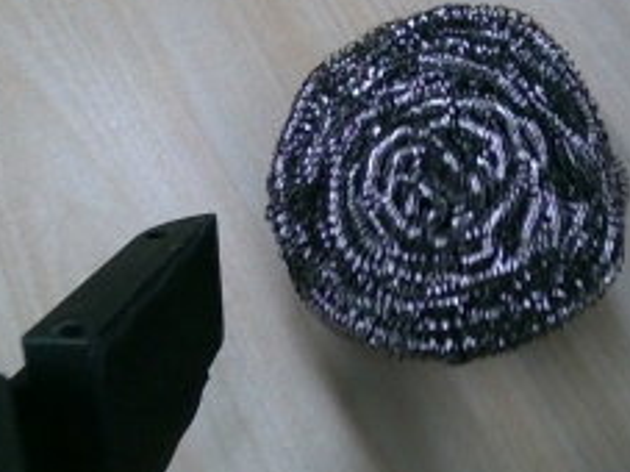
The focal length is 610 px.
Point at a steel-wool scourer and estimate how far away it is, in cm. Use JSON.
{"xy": [442, 179], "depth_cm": 9.1}
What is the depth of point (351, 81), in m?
0.098
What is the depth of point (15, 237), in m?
0.139
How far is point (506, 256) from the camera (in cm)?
9.0
